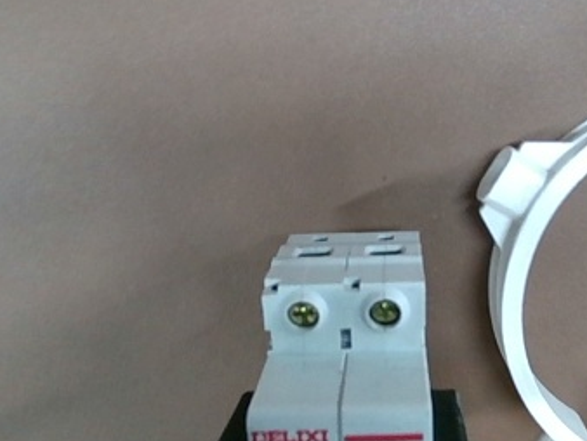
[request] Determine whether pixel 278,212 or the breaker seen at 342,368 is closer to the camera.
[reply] the breaker seen at 342,368
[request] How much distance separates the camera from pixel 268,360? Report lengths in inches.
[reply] roughly 6.2 inches
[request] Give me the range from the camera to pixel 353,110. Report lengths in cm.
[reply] roughly 19.4 centimetres
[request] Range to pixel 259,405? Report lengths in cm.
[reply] roughly 14.1 centimetres
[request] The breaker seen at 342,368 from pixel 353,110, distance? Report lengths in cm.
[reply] roughly 7.8 centimetres
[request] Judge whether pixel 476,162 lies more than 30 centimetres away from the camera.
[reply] nope
